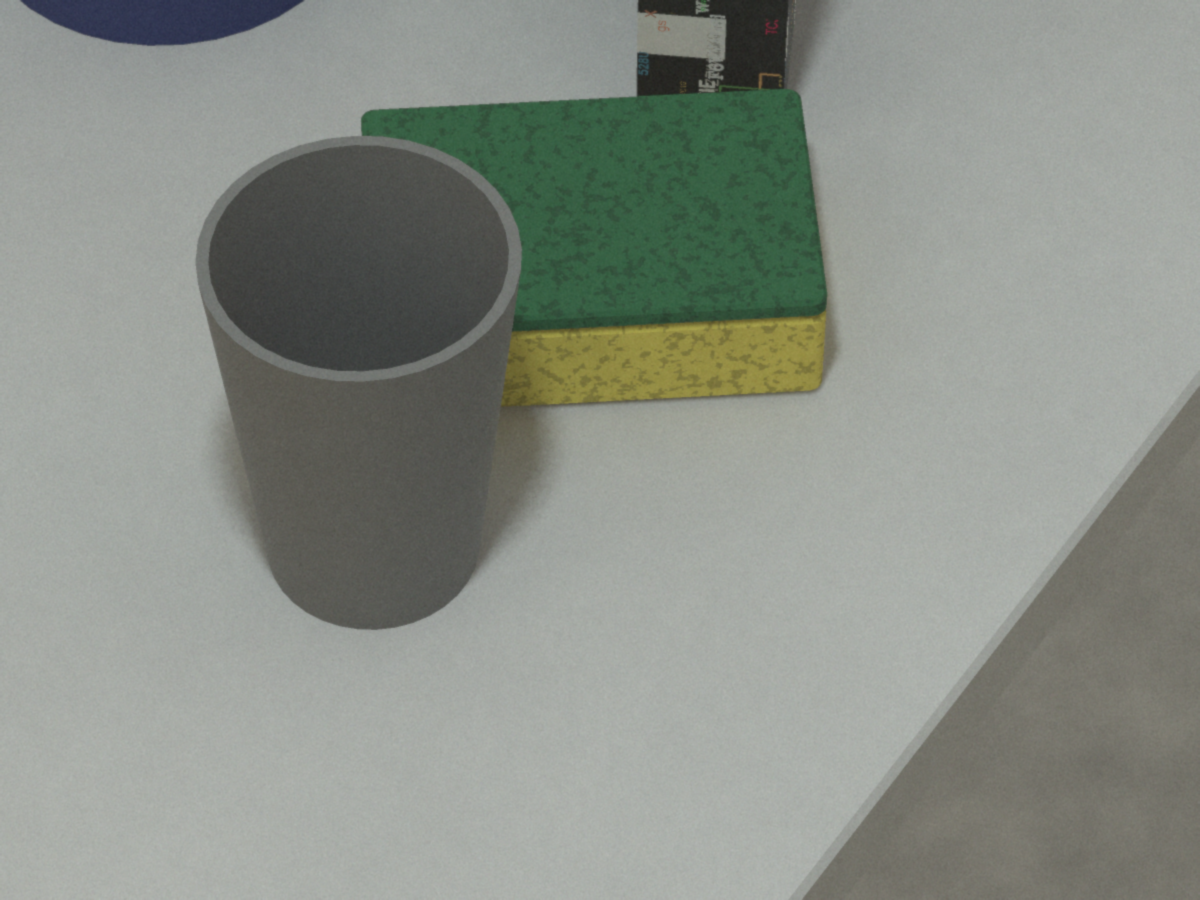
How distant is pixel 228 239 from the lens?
1166mm

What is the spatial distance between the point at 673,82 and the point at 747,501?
0.13 meters

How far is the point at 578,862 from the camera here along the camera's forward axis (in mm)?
1176

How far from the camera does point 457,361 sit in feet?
3.72

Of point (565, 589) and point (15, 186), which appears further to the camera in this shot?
point (15, 186)

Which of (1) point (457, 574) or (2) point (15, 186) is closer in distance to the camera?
(1) point (457, 574)

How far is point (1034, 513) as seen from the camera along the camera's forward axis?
124.4 centimetres

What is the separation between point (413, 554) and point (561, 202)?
11.6 cm

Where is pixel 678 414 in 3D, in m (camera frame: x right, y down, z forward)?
(0.020, -0.009, 1.263)

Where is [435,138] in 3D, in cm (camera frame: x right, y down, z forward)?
(-4.3, -8.0, 127.4)

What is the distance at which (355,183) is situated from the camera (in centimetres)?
118.1

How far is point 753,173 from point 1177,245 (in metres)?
0.12

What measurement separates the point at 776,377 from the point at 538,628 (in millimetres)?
96

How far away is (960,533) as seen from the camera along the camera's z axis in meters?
1.24

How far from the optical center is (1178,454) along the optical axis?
1286 mm

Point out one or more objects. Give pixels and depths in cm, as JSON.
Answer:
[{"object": "sponge", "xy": [648, 240], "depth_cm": 125.2}]

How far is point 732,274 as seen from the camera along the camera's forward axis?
1.25 meters

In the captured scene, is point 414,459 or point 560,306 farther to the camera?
point 560,306
